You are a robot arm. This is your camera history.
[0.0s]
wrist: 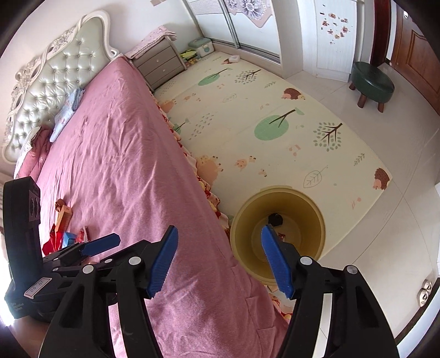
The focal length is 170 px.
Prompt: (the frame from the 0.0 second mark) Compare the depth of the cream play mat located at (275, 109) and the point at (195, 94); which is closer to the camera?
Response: cream play mat located at (275, 109)

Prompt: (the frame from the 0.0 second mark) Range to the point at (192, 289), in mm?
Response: 218

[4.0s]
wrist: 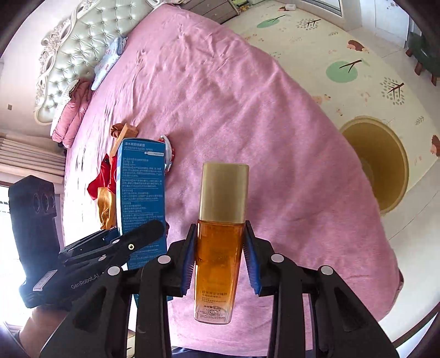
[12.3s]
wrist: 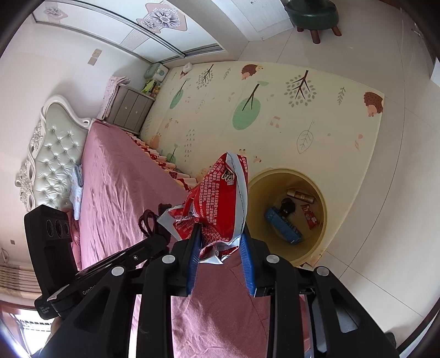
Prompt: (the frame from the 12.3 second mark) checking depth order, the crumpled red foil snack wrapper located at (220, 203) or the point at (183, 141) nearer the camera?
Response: crumpled red foil snack wrapper located at (220, 203)

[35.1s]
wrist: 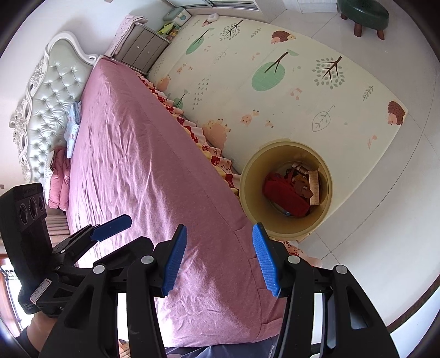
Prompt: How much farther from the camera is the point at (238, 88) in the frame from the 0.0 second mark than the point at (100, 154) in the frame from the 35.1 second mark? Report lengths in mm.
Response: 499

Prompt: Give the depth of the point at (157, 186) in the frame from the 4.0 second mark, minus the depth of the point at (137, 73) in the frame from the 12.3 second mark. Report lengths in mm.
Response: -1373

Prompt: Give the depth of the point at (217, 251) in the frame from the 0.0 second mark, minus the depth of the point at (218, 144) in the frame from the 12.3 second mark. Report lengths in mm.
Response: -641

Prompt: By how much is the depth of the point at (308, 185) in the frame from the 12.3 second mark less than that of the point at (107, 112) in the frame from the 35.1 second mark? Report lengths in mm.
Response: 126

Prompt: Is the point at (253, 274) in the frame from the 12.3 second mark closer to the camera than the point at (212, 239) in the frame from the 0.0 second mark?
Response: yes

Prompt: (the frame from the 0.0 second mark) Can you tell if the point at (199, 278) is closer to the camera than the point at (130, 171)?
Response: yes

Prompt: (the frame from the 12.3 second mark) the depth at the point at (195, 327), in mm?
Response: 238

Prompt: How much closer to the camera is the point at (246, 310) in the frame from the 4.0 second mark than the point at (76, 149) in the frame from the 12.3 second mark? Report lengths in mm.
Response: 1164

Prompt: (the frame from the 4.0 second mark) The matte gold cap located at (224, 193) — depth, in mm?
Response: 97

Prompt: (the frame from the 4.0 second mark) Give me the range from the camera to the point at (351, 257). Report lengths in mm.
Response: 140

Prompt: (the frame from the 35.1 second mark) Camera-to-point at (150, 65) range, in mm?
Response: 1279

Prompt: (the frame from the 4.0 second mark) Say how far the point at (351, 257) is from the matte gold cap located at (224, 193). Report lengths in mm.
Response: 178

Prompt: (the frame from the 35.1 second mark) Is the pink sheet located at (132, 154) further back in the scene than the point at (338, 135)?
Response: no

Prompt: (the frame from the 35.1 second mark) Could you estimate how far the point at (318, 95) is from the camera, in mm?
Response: 599

